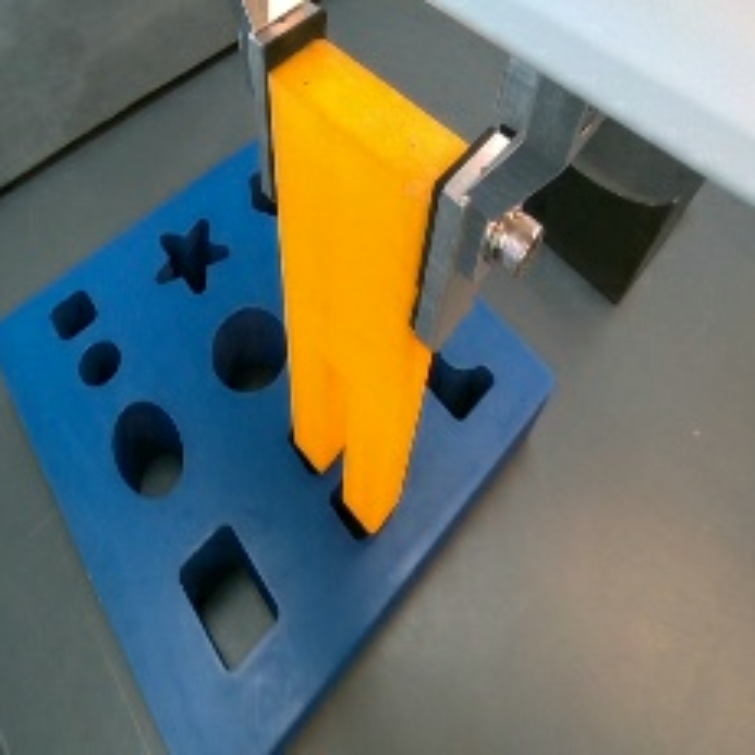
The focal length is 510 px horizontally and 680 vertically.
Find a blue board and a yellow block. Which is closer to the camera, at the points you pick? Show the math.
Blue board: pixel (161, 354), depth ≈ 28.2 cm
Yellow block: pixel (357, 168), depth ≈ 11.8 cm
Comparison: 11.8 < 28.2
Closer: yellow block
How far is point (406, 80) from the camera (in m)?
0.473
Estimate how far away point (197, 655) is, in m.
0.217
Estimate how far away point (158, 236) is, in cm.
32.0
